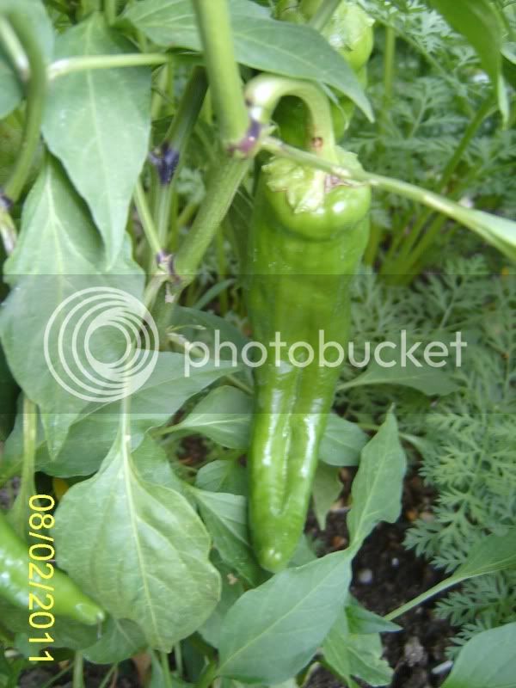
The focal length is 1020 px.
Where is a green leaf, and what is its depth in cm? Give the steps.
Pixel: (100, 126)
Opposite edges: (91, 16), (112, 264)
Size in the image = √((112 − 91)² + (264 − 16)²) = 249 px
Physical size ≈ 7.8 cm
Depth = focal length × physical size / size in the image = 1020 × 7.8 / 249 = 32.0 cm
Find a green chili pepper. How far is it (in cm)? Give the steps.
Pixel: (297, 310)
Opposite edges: (273, 568), (338, 149)
Size in the image = √((338 − 273)² + (568 − 149)²) = 424 px
Physical size ≈ 17.4 cm
Depth = focal length × physical size / size in the image = 1020 × 17.4 / 424 = 41.9 cm
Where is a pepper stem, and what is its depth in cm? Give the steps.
Pixel: (309, 95)
Opposite edges: (252, 79), (334, 138)
Size in the image = √((334 − 252)² + (138 − 79)²) = 101 px
Physical size ≈ 3.4 cm
Depth = focal length × physical size / size in the image = 1020 × 3.4 / 101 = 34.3 cm
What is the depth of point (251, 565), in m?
0.43
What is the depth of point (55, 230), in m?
0.34
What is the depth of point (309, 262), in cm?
39.6
